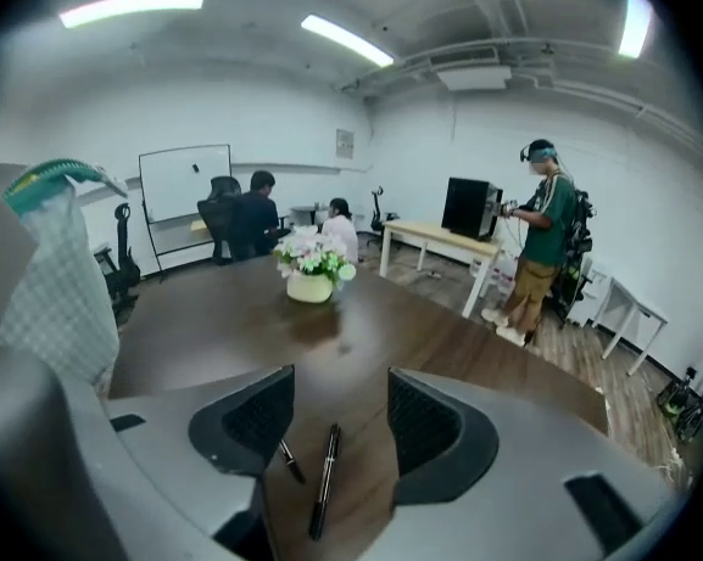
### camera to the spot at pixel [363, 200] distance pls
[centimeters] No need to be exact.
402

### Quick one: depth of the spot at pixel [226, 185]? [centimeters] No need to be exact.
120

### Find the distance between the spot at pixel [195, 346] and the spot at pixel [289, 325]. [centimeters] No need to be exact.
22

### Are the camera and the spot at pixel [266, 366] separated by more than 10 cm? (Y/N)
Y

